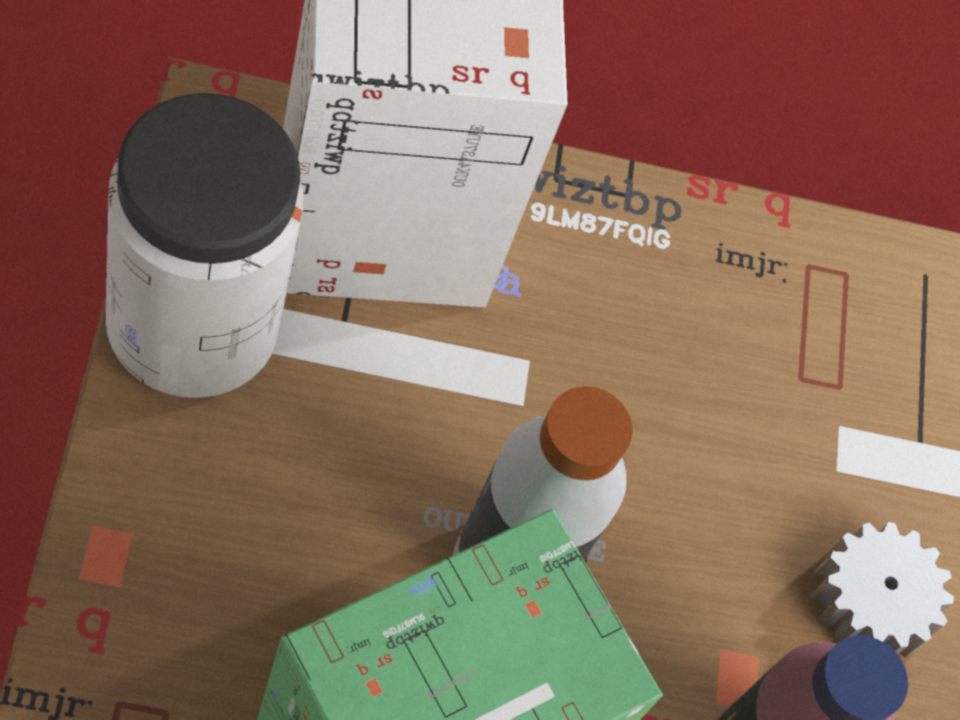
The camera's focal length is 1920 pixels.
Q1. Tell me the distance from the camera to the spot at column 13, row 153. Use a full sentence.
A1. From the lens, the spot at column 13, row 153 is about 1602 millimetres away.

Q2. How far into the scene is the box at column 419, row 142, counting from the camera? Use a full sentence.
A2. The camera sees the box at column 419, row 142 at a depth of 713 millimetres.

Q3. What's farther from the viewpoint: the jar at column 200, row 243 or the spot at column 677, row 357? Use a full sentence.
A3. Of the jar at column 200, row 243 and the spot at column 677, row 357, the one farther from the camera is the spot at column 677, row 357.

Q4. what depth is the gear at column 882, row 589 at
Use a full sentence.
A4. The distance from the camera to the gear at column 882, row 589 is 783 millimetres.

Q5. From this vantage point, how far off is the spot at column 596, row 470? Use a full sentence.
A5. The distance between the camera and the spot at column 596, row 470 comes out to 656 millimetres.

